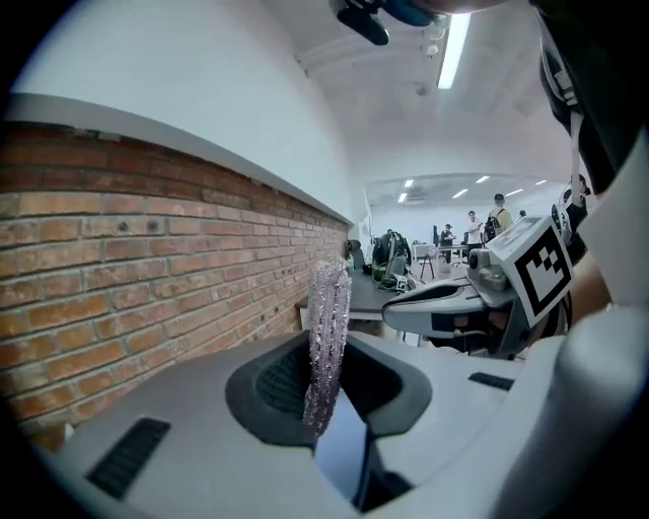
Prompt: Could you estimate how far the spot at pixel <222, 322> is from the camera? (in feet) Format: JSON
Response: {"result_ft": 1.6}

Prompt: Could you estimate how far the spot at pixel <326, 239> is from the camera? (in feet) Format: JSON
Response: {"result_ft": 5.3}

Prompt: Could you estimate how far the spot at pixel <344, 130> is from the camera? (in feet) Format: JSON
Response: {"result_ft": 8.1}

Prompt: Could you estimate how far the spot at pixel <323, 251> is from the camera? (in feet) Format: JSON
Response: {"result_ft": 5.0}

